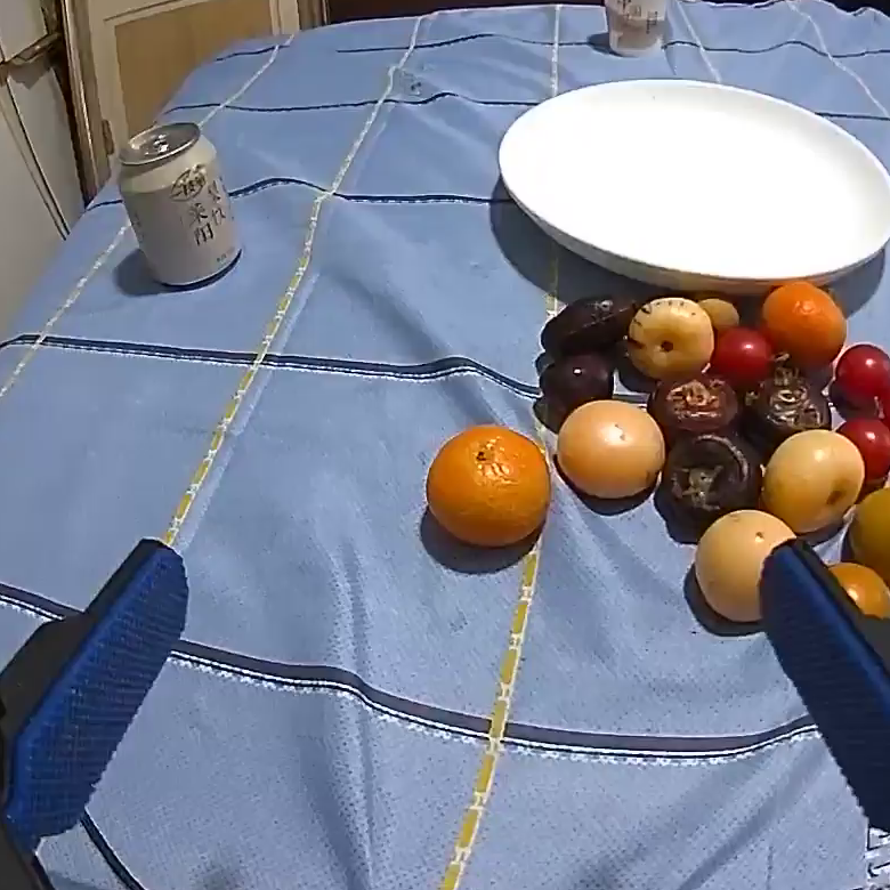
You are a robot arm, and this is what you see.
For a 0.9 inches opening, is the orange at (491, 478) narrow enough? (yes/no)
No
Not the pixel distance, the real one: how far is the orange at (491, 478) from the pale yellow round fruit at (814, 474)? Answer in inches. Number only.
5
Could you figure out which of the white plate and the pale yellow round fruit at (814, 474) is farther away?
white plate
When you look at this photo, can you tell me which of the two, the drink can or the orange at (491, 478), is positioned farther away from the camera that took it?
drink can
What distance separates the drink can at (174, 195) from the white plate at (687, 185)? Answer in inches. Number only.
13
